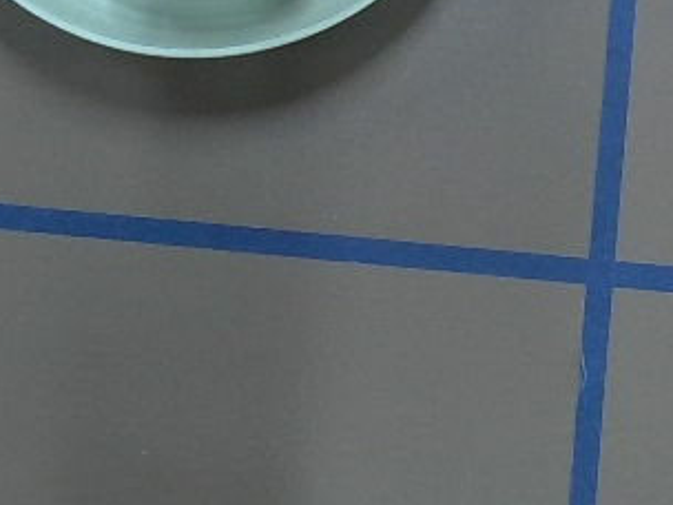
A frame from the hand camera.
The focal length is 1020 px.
The scene depth at point column 446, row 457 is 0.40 meters.
Measured in 3D, the distance from point column 231, row 273 to point column 667, row 302 is 0.17 meters.
From the viewpoint of this photo, point column 231, row 273 is 0.40 meters away.
Looking through the camera, point column 483, row 202 is about 0.41 meters away.
The image puts point column 667, row 302 at a depth of 0.40 meters.
The distance from point column 525, row 331 to point column 178, row 94 is 0.17 meters.
